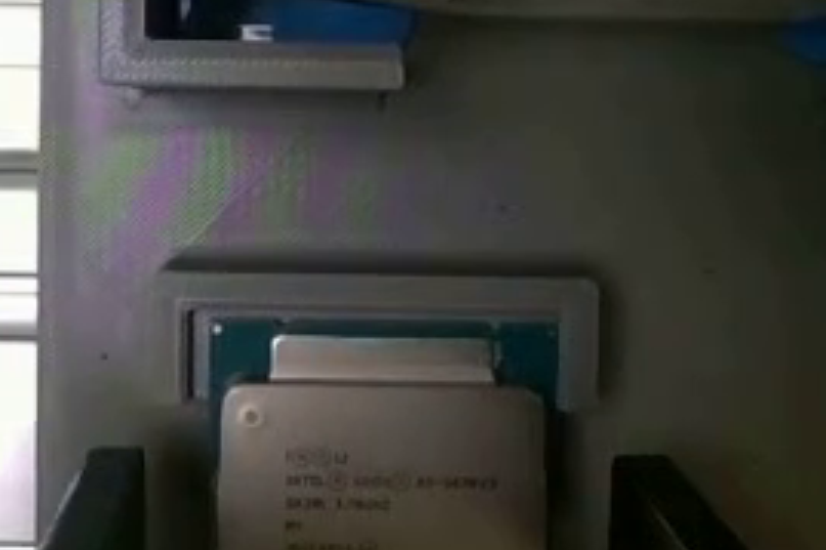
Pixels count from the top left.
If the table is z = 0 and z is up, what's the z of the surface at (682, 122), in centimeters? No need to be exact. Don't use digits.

Zero centimetres

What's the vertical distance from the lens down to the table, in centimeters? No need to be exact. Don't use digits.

Seventeen centimetres

